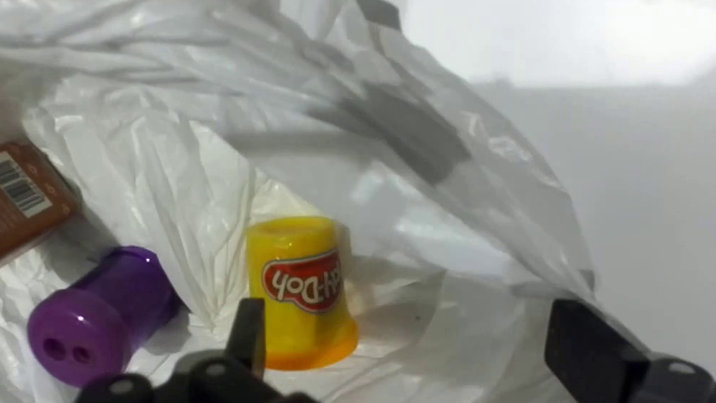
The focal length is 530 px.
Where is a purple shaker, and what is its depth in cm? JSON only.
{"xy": [96, 319], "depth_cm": 21.2}
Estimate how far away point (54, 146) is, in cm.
23.7
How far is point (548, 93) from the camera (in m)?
0.205
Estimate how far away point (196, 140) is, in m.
0.225
